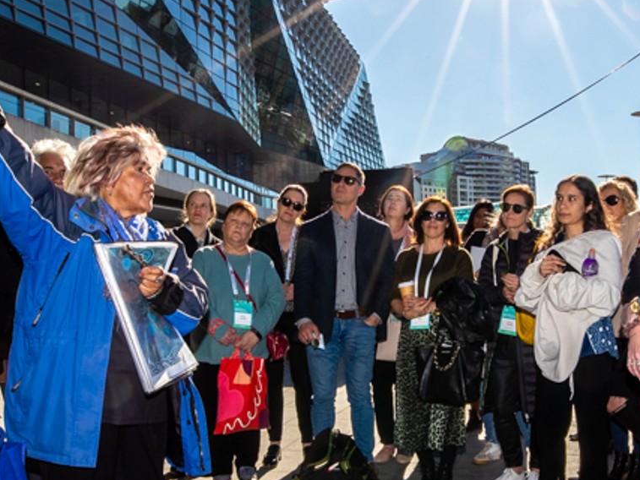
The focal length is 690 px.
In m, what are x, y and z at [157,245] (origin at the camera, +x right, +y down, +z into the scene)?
(-0.62, 0.02, 2.64)

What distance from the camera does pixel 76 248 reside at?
2.54 meters

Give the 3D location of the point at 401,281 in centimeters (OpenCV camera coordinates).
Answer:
(58, 30, 489)

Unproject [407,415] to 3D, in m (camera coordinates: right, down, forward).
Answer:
(0.58, 1.17, 4.55)

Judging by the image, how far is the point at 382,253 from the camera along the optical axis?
521cm

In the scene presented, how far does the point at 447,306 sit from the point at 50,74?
30.7 metres

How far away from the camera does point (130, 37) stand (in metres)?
33.2

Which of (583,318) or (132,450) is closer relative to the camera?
(132,450)

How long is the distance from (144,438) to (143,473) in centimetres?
14

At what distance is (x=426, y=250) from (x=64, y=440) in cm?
305

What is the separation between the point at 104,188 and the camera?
2.72 metres

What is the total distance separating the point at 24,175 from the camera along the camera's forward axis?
2.39m

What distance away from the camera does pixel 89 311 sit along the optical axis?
2.51 metres

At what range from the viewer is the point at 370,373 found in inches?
197

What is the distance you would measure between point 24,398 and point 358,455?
2420 millimetres

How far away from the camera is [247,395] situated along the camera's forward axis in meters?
4.69

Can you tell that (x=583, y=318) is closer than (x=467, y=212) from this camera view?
Yes

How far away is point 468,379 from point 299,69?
5705 cm

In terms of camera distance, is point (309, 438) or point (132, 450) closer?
point (132, 450)

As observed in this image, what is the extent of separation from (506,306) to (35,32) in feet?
85.0

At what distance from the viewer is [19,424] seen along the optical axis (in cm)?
252

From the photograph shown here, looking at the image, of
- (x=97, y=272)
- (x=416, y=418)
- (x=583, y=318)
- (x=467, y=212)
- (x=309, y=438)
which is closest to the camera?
(x=97, y=272)

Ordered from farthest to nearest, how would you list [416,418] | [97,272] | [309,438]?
[309,438] → [416,418] → [97,272]
